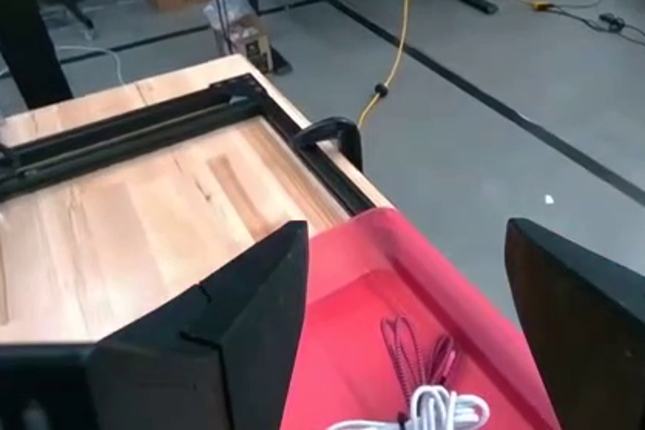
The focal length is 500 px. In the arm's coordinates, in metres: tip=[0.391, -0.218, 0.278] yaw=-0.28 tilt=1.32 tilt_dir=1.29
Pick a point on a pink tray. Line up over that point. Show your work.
Pink tray: at (381, 276)
Spot straight below the gripper: below the image
Offset right in the image ~ 0.002 m
Offset up in the image ~ 0.232 m
Image right, in the arm's axes = (cos(yaw), sin(yaw)) = (cos(-0.28), sin(-0.28)) = (0.961, -0.276)
Image up, in the arm's axes = (-sin(yaw), cos(yaw)) = (0.276, 0.961)
Move = offset right * image right + offset up * image up = 0.002 * (0.961, -0.276) + 0.232 * (0.276, 0.961) = (0.066, 0.222) m
Goal = tip + move = (0.391, -0.218) + (0.066, 0.222) = (0.457, 0.004) m
Length of the move = sqrt(0.066**2 + 0.222**2) = 0.232 m
Lined up before moving (within 0.02 m)? 0.232 >= 0.02, so no
